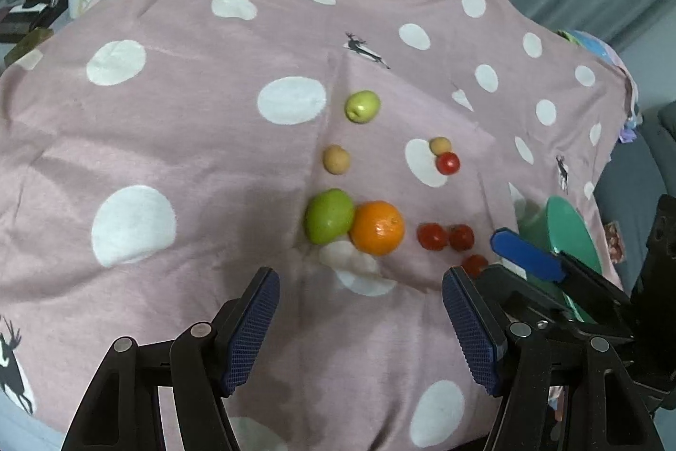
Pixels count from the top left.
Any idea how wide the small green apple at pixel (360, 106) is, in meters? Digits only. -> 0.041
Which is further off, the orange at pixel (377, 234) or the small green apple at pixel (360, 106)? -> small green apple
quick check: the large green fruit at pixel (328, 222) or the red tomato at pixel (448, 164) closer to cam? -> large green fruit
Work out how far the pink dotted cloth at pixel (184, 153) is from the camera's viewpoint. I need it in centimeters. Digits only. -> 20.1
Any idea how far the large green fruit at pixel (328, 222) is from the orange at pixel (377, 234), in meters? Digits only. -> 0.041
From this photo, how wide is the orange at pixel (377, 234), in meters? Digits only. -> 0.044
